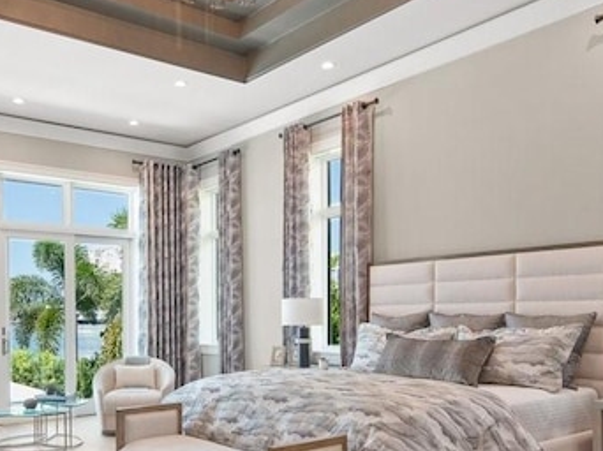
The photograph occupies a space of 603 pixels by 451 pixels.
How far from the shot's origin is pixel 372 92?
19.6ft

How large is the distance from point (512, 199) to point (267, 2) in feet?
7.76

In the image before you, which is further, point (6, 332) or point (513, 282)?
point (6, 332)

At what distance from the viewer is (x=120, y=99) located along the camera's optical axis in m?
6.37

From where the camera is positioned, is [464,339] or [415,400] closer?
[415,400]

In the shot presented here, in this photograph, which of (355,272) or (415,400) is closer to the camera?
(415,400)

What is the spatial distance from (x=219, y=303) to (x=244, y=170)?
152cm

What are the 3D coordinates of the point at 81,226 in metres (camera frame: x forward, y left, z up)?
(7.48, 2.47, -0.01)

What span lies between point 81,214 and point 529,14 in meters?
5.01

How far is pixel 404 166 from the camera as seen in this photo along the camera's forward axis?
5.70m

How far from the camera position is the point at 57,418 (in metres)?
6.37

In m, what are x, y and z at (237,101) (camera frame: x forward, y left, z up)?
(6.60, 0.63, 1.20)

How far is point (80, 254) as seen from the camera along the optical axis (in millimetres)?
7477

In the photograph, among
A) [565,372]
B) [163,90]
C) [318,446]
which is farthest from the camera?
[163,90]

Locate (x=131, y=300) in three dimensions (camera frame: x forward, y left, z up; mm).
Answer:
(7865, 2005, -881)

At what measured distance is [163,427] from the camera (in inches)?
161

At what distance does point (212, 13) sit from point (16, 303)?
372 cm

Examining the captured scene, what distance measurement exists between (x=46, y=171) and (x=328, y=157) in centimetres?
300

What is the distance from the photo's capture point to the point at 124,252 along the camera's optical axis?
7874mm

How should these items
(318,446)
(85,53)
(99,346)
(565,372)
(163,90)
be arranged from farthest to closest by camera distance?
(99,346) → (163,90) → (85,53) → (565,372) → (318,446)

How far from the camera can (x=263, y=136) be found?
23.6 ft

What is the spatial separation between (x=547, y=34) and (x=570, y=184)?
1.03m

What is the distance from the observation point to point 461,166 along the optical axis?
530 centimetres
